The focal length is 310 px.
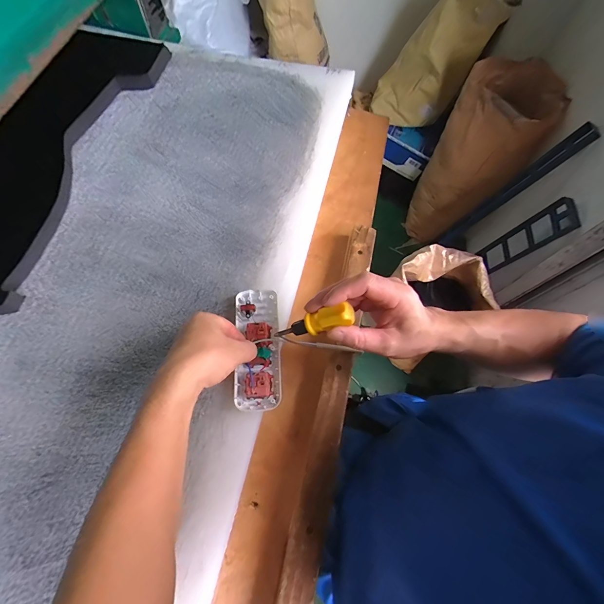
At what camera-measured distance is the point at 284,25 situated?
1246 mm

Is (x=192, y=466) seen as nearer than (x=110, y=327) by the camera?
Yes

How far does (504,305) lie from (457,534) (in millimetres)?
1163

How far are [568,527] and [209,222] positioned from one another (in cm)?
51.0

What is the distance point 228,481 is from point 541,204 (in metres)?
1.45

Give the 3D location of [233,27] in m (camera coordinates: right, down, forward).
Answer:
(-0.290, -1.166, 1.298)

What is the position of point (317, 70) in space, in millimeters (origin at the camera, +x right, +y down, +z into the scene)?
(31, -465, 615)

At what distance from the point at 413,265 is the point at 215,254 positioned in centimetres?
80.3

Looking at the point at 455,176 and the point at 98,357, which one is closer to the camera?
the point at 98,357

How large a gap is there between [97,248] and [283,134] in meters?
0.38

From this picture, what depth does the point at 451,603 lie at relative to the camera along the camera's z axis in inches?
6.57

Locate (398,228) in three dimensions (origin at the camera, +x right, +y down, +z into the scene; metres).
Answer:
(0.559, -0.424, 1.770)

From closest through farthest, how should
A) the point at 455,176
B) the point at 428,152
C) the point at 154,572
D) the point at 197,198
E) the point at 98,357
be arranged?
the point at 154,572 → the point at 98,357 → the point at 197,198 → the point at 455,176 → the point at 428,152

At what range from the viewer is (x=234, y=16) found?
4.266ft

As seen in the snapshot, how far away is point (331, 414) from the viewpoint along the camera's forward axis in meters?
0.40

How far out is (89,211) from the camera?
50.1 cm

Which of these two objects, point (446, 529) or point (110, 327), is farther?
point (110, 327)

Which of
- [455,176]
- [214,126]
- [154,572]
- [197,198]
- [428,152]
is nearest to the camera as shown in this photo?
[154,572]

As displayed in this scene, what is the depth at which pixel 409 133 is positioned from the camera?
5.200 ft

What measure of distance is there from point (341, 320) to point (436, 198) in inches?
59.62

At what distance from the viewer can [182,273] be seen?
0.46 meters

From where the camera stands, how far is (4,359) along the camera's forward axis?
41.1 cm

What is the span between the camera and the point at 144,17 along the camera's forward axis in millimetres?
668
